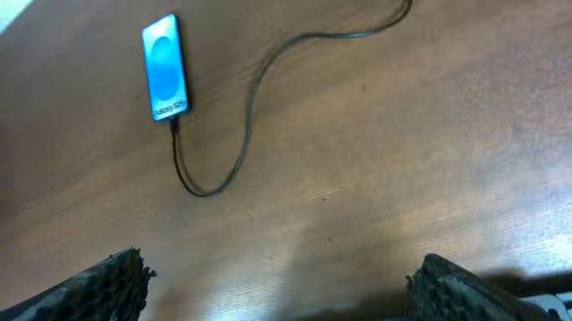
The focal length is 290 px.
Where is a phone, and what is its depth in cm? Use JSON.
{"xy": [162, 44], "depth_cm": 45.2}
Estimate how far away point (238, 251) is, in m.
0.39
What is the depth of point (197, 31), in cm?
43.4
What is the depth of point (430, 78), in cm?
30.3
